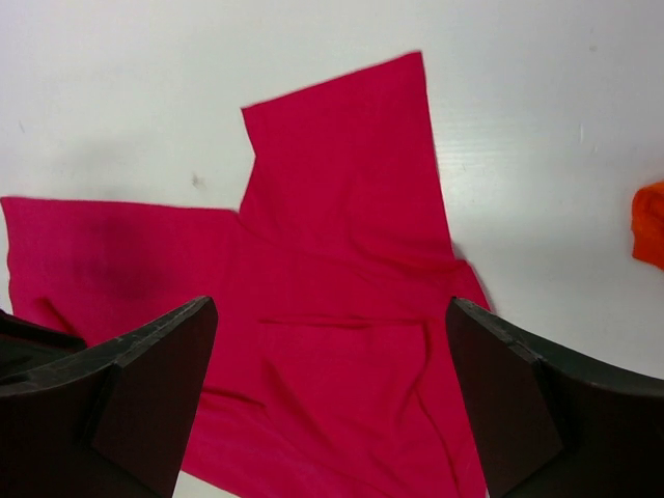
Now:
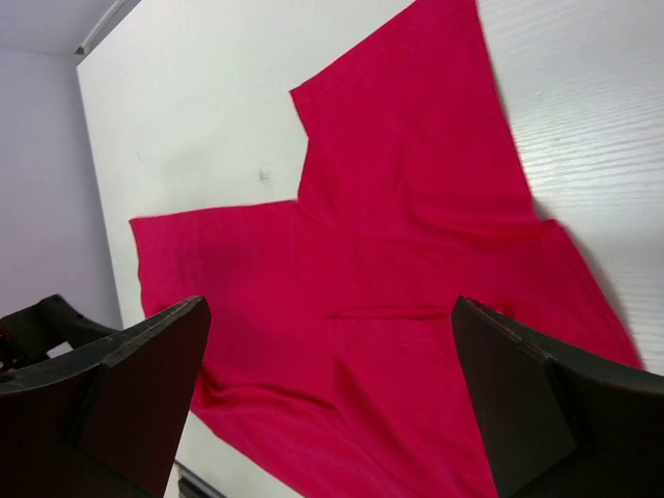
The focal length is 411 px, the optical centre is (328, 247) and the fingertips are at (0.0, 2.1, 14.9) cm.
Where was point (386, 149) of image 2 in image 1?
[333, 181]
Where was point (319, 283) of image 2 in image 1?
[252, 290]
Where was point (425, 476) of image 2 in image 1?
[344, 459]
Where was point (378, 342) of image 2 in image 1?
[308, 346]
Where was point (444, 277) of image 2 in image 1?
[375, 295]
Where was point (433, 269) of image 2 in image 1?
[365, 287]
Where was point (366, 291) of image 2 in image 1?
[301, 300]
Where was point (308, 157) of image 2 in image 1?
[254, 172]
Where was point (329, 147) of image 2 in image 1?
[277, 168]
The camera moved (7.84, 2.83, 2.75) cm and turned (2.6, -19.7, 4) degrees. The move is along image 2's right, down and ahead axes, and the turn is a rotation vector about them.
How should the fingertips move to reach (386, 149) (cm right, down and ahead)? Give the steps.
In image 1: (333, 181)
Lens distortion: small
Corrected for the turn = (333, 181) rotated by (-2.6, 19.7, -4) degrees = (476, 191)
Disparity in x = 476 - 386 = 90 px
Pixels from centre = 476 - 328 = 148 px
Depth = (focal length * move right - pixels from centre * move ahead) / disparity = (411 * 7.84 - 148 * 2.75) / 90 = (3222.24 - 407) / 90 = 2815.24 / 90 = 31.3 cm
Right of the camera = (x - centre x) * depth / focal length = (386 - 328) * 31.3 / 411 = 4.4 cm
Down from the camera = (y - centre y) * depth / focal length = (149 - 247) * 31.3 / 411 = -7.5 cm
Offset = (right, down, depth) - fingertips = (4.4, -7.5, 31.3) - (0.0, 2.1, 14.9) = (4.4, -9.6, 16.4) cm
If I closed now, would that point be between the fingertips? no
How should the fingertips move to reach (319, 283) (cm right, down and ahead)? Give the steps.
In image 1: (252, 290)
Lens distortion: small
Corrected for the turn = (252, 290) rotated by (-2.6, 19.7, -4) degrees = (399, 309)
Disparity in x = 399 - 319 = 80 px
Pixels from centre = 399 - 328 = 71 px
Depth = (focal length * move right - pixels from centre * move ahead) / disparity = (411 * 7.84 - 71 * 2.75) / 80 = (3222.24 - 195.25) / 80 = 3026.99 / 80 = 37.8 cm
Right of the camera = (x - centre x) * depth / focal length = (319 - 328) * 37.8 / 411 = -0.8 cm
Down from the camera = (y - centre y) * depth / focal length = (283 - 247) * 37.8 / 411 = 3.3 cm
Offset = (right, down, depth) - fingertips = (-0.8, 3.3, 37.8) - (0.0, 2.1, 14.9) = (-0.8, 1.2, 22.9) cm
If I closed now, would that point be between the fingertips? no
